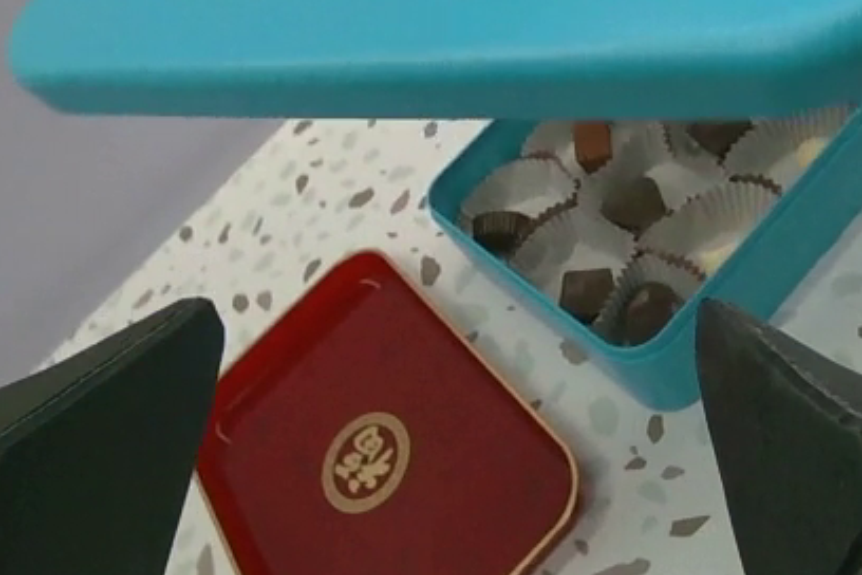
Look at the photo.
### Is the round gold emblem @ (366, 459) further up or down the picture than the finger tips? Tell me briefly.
In the picture, the round gold emblem @ (366, 459) appears further down.

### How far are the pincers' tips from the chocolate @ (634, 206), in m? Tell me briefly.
Close to 0.314m.

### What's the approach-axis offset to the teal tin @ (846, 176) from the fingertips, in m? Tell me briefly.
The teal tin @ (846, 176): 0.177m.

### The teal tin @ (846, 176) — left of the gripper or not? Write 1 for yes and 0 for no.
0

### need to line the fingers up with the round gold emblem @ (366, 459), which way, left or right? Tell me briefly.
Left, I think.

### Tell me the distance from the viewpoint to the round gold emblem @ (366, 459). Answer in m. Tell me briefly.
About 0.448m.

